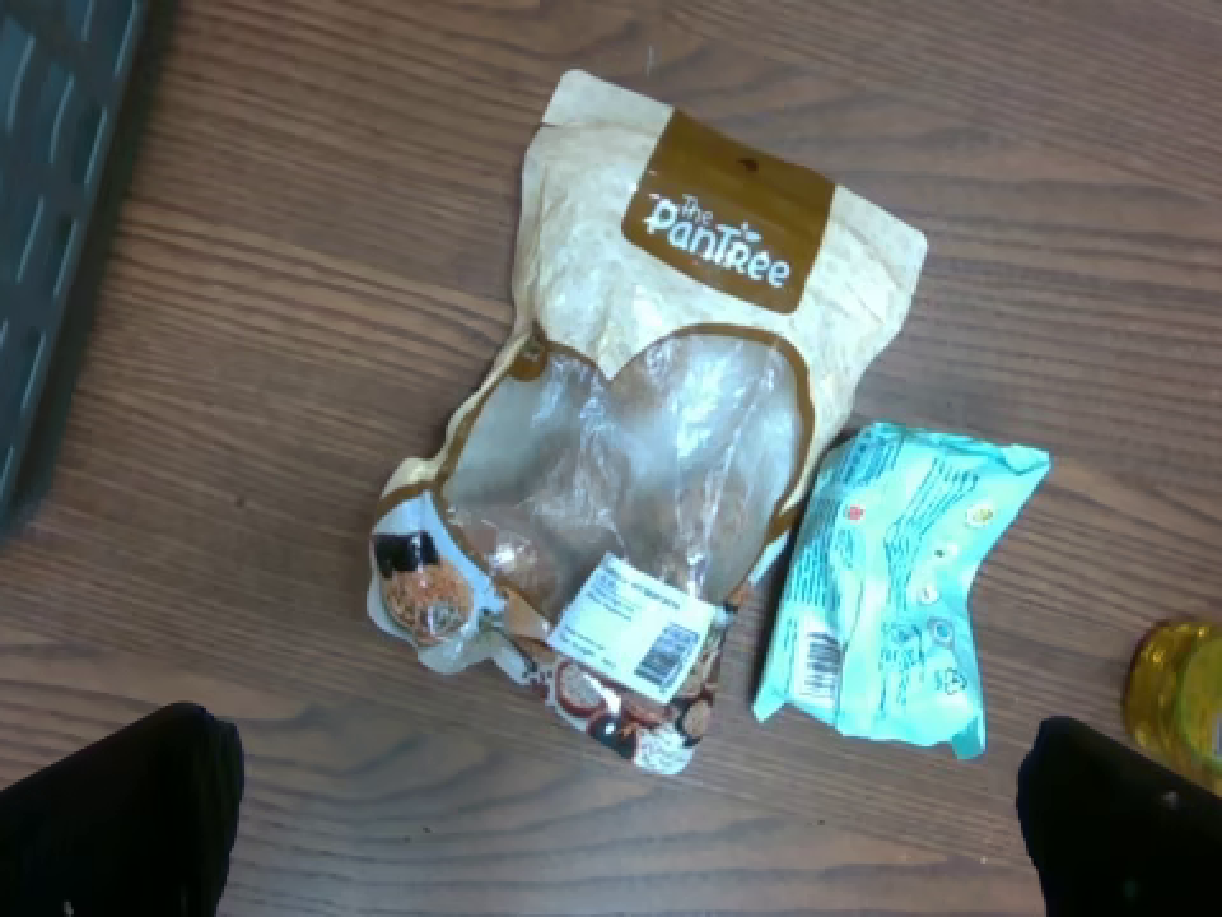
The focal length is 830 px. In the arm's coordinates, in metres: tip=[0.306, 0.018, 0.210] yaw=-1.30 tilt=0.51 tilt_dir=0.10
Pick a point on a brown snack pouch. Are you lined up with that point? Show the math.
Brown snack pouch: pixel (698, 383)
Spot straight below the gripper: (566, 585)
Gap right in the picture ≈ 0.044 m
Gap up in the picture ≈ 0.070 m
Picture right, in the arm's axes = (cos(yaw), sin(yaw)) = (cos(-1.30), sin(-1.30)) = (0.267, -0.964)
Picture up, in the arm's axes = (-sin(yaw), cos(yaw)) = (0.964, 0.267)
Move = gap right × picture right + gap up × picture up = 0.044 × (0.267, -0.964) + 0.070 × (0.964, 0.267) = (0.079, -0.024) m
Goal = tip + move = (0.306, 0.018) + (0.079, -0.024) = (0.385, -0.006) m
Length of the move = √(0.079² + (-0.024)²) = 0.083 m
Lined up (within 0.02 m)? 0.083 ≥ 0.02, so no
